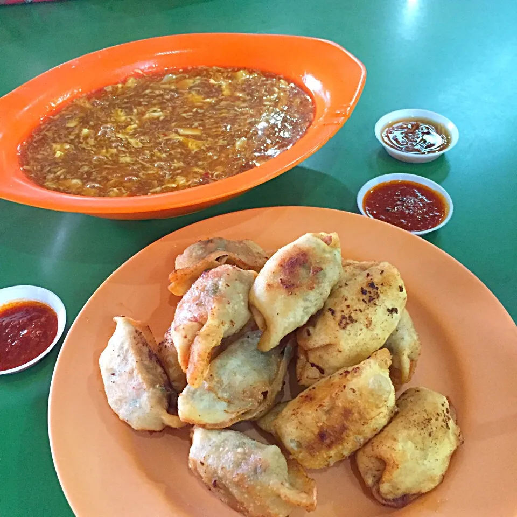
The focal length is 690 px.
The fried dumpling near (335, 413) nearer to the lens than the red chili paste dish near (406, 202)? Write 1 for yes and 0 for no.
1

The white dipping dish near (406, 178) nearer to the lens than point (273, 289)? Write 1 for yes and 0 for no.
0

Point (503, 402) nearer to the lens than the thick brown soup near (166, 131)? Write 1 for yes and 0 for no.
1

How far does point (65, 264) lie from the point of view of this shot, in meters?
~0.464 m

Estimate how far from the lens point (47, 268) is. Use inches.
~18.2 in

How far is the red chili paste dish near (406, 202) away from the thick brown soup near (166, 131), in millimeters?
~181 mm

